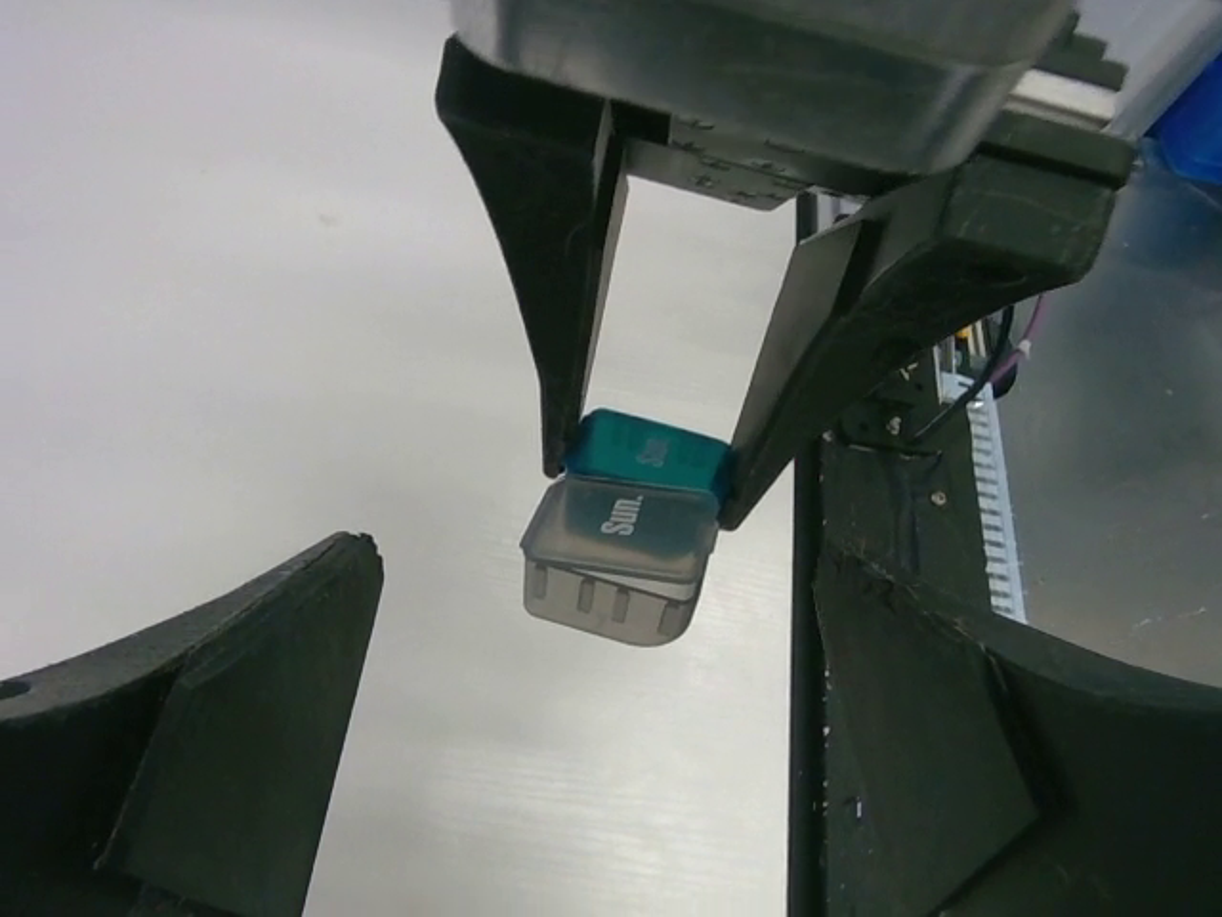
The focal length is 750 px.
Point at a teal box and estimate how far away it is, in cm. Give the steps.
Position in the image: (621, 447)
Edges: (579, 440), (726, 467)
Size in the image = √((726 - 579)² + (467 - 440)²) = 149 px
Real size ≈ 3.7 cm
Distance from the camera = focal length · real size / size in the image = 750 · 3.7 / 149 = 18.6 cm
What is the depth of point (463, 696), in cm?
38.0
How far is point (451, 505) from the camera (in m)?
0.425
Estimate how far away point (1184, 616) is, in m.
0.464
